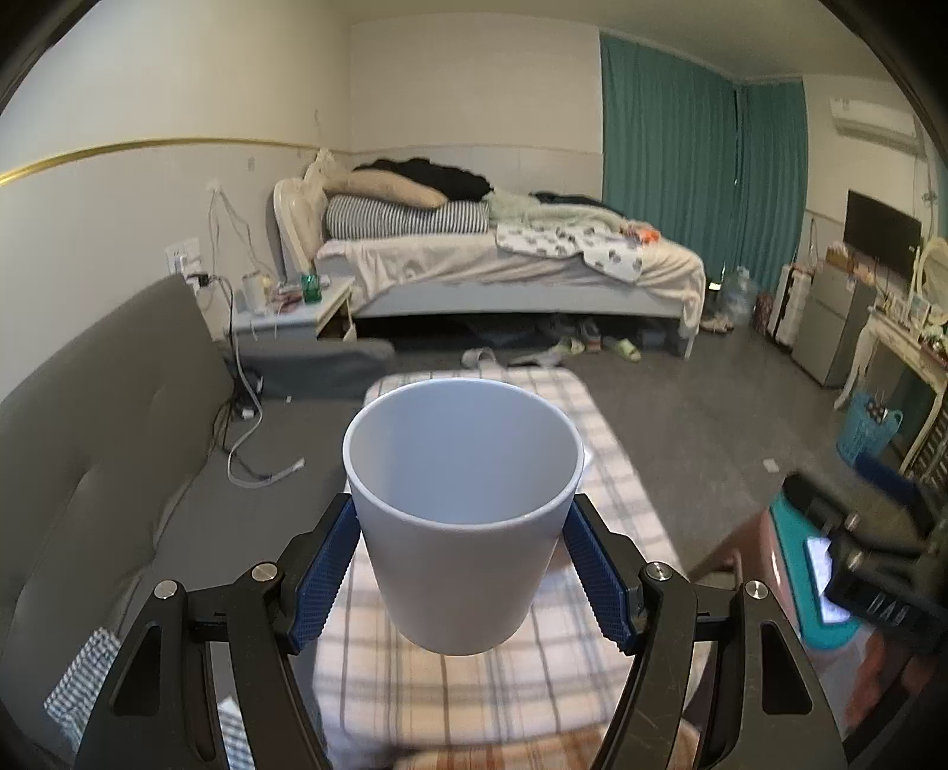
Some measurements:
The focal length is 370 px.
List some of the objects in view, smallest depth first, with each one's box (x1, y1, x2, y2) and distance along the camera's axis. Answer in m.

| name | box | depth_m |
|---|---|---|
| white power cable | [208, 187, 280, 283] | 1.125 |
| white nightstand | [233, 277, 356, 341] | 1.431 |
| bed | [274, 158, 705, 358] | 1.564 |
| striped pillow | [325, 194, 489, 240] | 1.577 |

